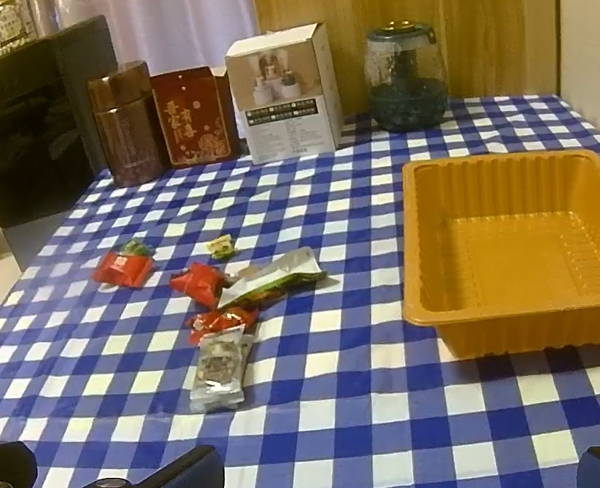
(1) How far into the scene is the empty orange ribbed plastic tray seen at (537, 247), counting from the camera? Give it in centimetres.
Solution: approx. 50.8 centimeters
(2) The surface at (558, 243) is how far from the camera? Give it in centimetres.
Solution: approx. 50.5 centimeters
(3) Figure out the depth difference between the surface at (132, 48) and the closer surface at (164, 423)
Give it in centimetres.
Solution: approx. 130.9 centimeters
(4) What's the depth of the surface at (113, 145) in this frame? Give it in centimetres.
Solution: approx. 86.8 centimeters
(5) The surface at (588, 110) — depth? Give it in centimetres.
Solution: approx. 77.5 centimeters
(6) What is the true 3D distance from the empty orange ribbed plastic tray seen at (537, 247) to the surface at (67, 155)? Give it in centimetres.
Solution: approx. 96.4 centimeters
